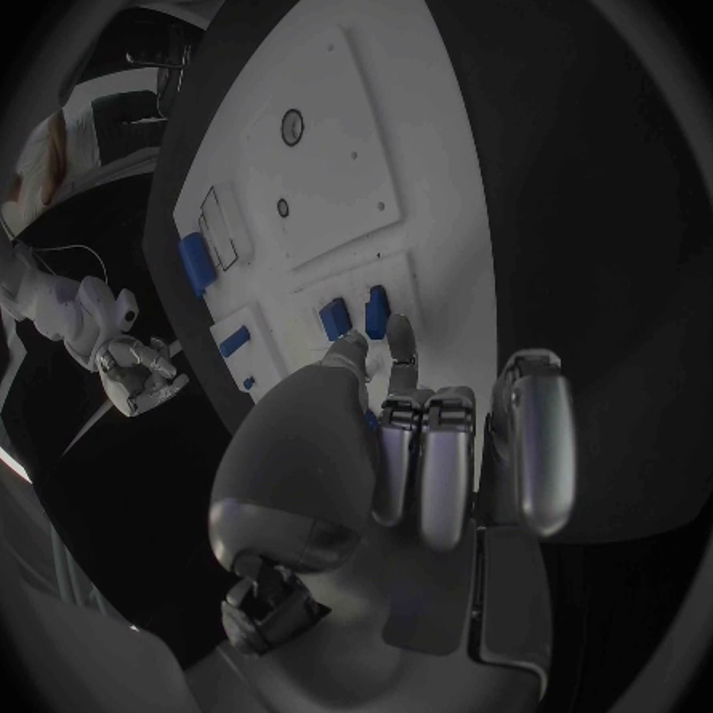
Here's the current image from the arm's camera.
the spot at pixel (334, 282) minus the spot at pixel (491, 226) depth: 0.058m
the spot at pixel (204, 439) minus the spot at pixel (386, 157) depth: 0.759m
the spot at pixel (255, 300) minus the spot at pixel (452, 186) depth: 0.130m
distance camera to the spot at pixel (346, 249): 0.155m
distance from the spot at pixel (204, 439) to the spot at pixel (386, 157): 1.151m
real distance the spot at pixel (346, 249) to the spot at pixel (491, 226): 0.100m
